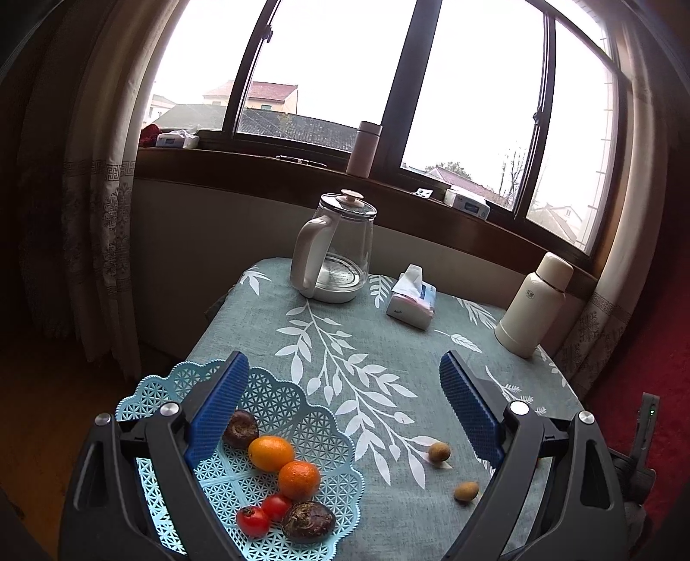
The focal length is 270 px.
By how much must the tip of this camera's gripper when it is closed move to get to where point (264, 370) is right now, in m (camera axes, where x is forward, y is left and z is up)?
(0.127, 0.081, -0.055)

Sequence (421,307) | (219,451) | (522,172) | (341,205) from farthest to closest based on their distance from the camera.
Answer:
(522,172) → (421,307) → (341,205) → (219,451)

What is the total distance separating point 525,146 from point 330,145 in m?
0.74

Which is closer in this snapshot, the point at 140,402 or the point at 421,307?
the point at 140,402

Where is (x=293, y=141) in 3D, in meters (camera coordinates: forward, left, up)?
(0.757, 0.157, 0.454)

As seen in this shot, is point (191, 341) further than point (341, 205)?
Yes

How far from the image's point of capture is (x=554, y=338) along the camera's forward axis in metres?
0.89

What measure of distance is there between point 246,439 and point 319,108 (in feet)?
2.90

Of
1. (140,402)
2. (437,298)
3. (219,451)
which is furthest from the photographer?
(437,298)

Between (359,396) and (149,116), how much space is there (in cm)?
114.6

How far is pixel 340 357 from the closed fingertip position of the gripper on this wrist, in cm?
26.7

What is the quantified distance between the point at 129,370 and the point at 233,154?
92.2cm

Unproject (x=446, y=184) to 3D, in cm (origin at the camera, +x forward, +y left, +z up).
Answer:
(80.9, -35.2, 33.3)

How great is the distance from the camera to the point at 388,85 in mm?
688

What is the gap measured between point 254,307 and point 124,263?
25.75 inches

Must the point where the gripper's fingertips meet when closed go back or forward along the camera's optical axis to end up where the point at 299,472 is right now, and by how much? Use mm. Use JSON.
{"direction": "forward", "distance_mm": 49}

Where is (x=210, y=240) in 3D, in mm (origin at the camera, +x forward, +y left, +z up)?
(750, 412, 132)

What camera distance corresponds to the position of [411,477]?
0.772ft

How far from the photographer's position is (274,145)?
0.75 metres

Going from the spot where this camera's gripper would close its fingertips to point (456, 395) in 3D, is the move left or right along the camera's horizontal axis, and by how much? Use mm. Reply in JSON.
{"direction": "right", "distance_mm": 47}

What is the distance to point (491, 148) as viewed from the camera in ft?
2.49

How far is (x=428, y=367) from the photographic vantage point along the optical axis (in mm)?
411

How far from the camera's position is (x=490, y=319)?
0.64 metres

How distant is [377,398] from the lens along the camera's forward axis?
13.26 inches

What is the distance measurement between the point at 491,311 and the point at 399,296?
1.176 feet

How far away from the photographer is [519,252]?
0.75 metres

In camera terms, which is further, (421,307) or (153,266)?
(153,266)
